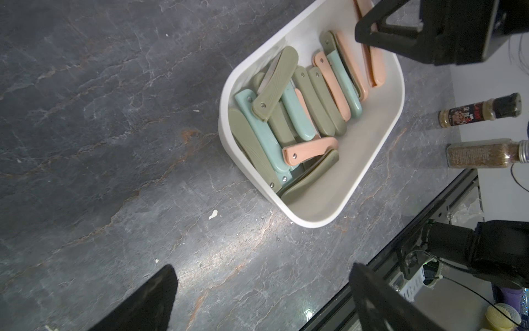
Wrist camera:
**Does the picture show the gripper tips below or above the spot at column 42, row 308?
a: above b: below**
a

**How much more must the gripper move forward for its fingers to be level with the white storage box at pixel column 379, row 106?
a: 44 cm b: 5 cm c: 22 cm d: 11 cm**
c

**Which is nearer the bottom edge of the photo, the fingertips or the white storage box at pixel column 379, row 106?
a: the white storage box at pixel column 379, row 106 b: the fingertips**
b

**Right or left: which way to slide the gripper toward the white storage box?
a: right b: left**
a

